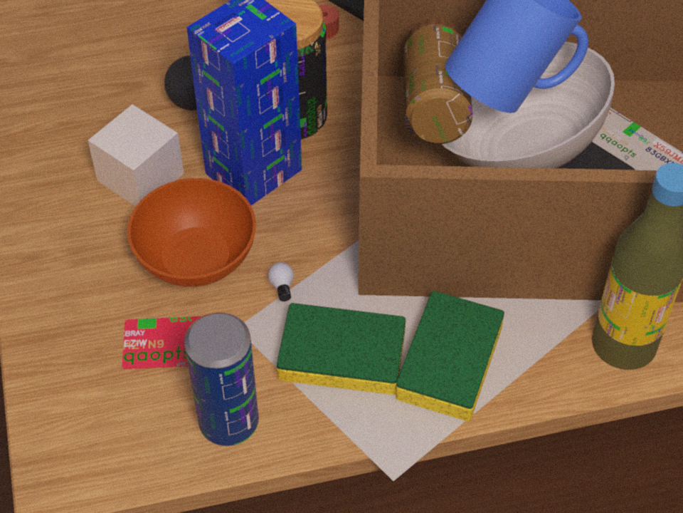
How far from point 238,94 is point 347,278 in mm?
206

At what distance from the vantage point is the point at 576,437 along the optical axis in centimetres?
190.9

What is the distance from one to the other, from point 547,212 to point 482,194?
6.2 cm

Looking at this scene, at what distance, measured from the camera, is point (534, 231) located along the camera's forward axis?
1144 mm

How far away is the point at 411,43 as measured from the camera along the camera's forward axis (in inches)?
49.47

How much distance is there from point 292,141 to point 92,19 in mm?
329

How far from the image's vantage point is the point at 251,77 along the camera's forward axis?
116.4cm

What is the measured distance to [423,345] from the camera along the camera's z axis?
116.0 cm

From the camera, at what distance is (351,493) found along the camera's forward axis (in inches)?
73.05

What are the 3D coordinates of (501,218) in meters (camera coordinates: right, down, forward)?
(0.139, -0.033, 1.131)

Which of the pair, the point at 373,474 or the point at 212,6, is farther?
the point at 373,474

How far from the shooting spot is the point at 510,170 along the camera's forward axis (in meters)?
1.10

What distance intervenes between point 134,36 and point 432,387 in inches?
22.09

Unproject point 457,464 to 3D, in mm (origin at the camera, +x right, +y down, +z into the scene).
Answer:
(168, 299, 1883)

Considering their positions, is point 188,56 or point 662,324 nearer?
point 662,324

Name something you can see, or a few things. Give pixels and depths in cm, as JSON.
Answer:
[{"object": "can", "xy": [223, 377], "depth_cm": 103.9}, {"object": "bulb", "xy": [281, 279], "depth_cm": 121.4}]

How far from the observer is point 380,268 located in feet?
3.92

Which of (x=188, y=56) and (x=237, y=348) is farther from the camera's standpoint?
(x=188, y=56)
